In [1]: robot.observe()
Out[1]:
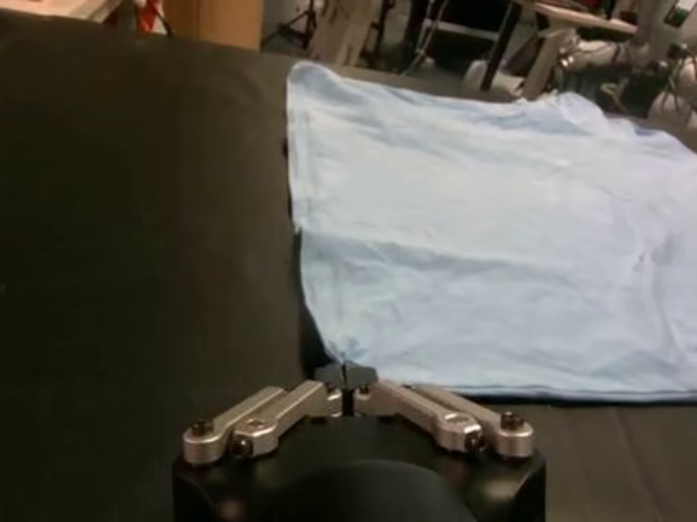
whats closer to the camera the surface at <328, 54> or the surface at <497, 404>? The surface at <497, 404>.
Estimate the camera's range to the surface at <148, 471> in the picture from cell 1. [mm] 183 millimeters.
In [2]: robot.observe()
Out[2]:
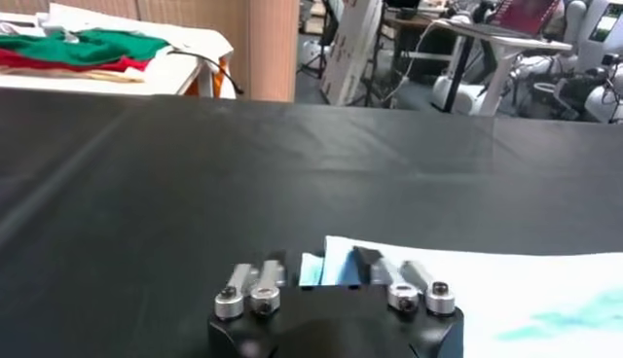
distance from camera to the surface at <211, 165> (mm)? 332 millimeters.
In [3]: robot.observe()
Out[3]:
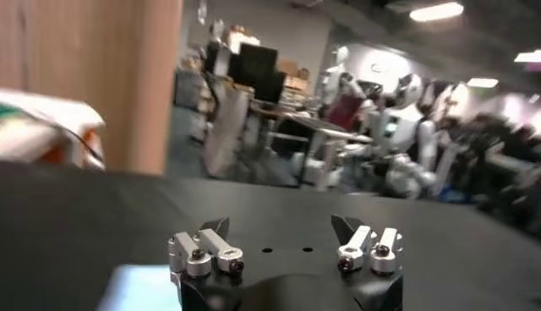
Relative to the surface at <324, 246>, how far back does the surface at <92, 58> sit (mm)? 1041 millimeters.
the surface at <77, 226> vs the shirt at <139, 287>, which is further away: The surface at <77, 226>.
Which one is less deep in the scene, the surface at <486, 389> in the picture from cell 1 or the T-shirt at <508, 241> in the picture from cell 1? The surface at <486, 389> in the picture from cell 1.
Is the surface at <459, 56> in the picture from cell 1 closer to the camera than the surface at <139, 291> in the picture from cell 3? No.
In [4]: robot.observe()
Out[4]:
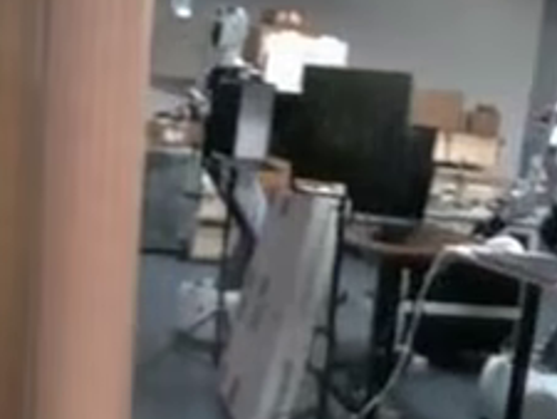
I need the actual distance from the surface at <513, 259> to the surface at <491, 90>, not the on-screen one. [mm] 5317 millimeters.
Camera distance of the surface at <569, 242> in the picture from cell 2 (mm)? 284 millimeters.
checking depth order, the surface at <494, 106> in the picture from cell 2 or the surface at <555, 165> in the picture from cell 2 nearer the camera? The surface at <555, 165> in the picture from cell 2.
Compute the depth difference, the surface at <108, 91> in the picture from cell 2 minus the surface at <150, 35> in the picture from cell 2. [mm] -240 millimeters.
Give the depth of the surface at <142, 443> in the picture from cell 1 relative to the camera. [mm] 191 millimeters.
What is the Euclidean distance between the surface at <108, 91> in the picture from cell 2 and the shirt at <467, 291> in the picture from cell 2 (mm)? 524 millimeters.
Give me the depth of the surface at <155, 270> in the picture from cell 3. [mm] 312 millimeters.
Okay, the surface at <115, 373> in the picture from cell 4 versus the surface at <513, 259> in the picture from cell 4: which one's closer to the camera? The surface at <115, 373> in the picture from cell 4.
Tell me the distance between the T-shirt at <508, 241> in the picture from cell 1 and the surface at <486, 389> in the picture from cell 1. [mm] 150 millimeters.
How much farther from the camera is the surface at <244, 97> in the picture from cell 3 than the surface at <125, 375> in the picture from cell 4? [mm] 874 millimeters.
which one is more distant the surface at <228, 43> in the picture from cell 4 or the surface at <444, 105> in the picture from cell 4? The surface at <444, 105> in the picture from cell 4.
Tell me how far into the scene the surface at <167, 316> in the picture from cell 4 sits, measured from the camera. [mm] 4333 millimeters.
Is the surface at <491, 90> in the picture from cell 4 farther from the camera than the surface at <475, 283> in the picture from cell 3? Yes.
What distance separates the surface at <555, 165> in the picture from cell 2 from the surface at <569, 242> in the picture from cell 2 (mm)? 161 millimeters.
